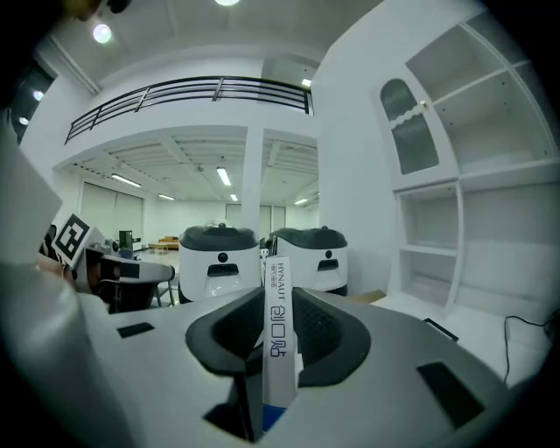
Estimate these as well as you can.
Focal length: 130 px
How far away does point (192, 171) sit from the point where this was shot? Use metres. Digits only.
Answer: 2.833
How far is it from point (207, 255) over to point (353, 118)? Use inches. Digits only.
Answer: 62.3
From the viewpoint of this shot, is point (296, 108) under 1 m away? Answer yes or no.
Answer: No.
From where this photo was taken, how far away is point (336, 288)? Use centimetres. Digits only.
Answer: 80.9
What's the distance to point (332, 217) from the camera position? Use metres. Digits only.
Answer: 1.368
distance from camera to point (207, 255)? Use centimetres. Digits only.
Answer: 62.3
